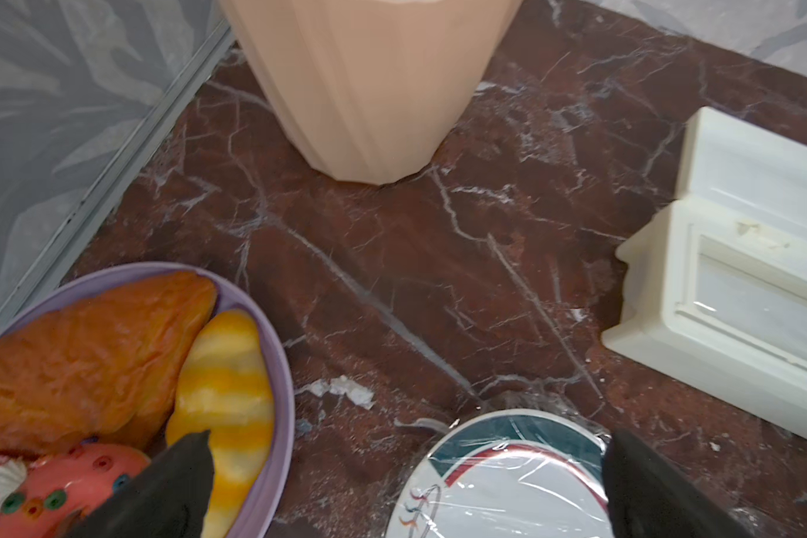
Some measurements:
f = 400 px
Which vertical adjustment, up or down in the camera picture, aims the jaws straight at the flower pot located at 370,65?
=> Up.
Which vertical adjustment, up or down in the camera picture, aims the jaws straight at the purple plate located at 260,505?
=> Down.
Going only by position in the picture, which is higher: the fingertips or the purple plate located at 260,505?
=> The fingertips.
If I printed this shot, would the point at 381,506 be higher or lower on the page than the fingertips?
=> Lower.
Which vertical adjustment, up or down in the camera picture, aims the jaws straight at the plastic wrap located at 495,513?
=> Down.
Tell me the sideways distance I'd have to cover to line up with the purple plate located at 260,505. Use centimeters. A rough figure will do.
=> Left: 8 centimetres.
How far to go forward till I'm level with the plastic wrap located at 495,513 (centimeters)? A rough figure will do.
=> Approx. 8 centimetres.
